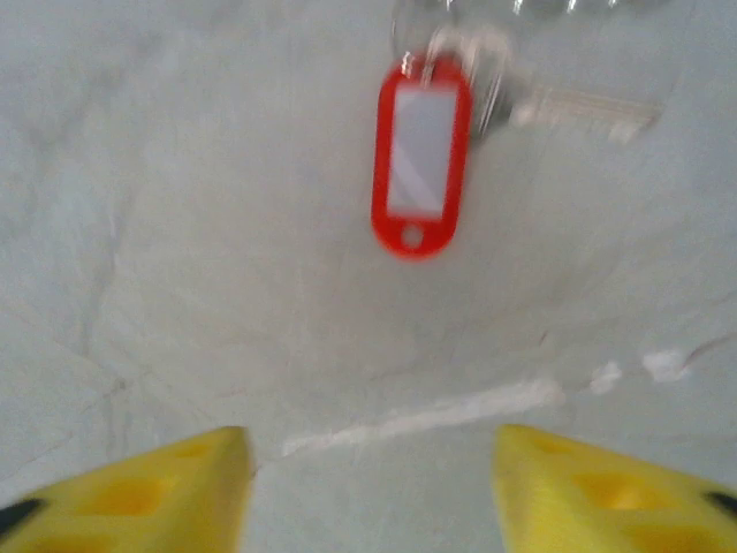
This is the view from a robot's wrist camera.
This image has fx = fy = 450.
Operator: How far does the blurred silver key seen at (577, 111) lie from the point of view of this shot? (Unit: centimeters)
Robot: Roughly 10.2 cm.
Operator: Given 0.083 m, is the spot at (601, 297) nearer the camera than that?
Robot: no
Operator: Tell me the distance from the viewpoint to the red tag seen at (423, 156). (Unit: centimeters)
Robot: Maybe 11.2 cm.
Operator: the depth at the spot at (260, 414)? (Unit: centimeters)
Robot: 14.6 cm from the camera.
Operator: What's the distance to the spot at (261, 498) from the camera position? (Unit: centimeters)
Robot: The camera is 15.7 cm from the spot at (261, 498).
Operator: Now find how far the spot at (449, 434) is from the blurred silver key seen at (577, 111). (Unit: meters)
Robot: Looks like 0.093 m.
